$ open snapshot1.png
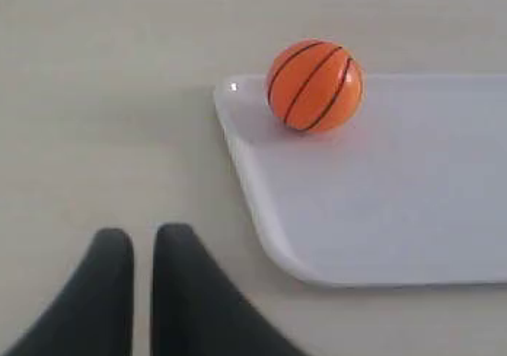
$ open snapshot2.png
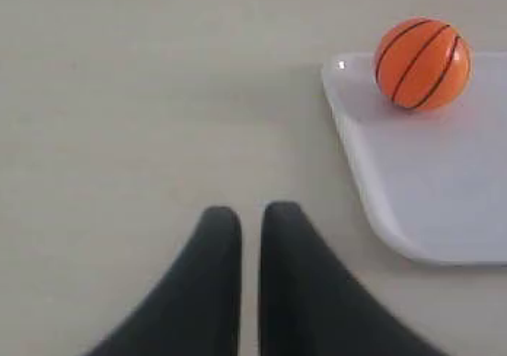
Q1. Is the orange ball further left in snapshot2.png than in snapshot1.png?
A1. no

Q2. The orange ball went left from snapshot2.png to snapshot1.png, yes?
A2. yes

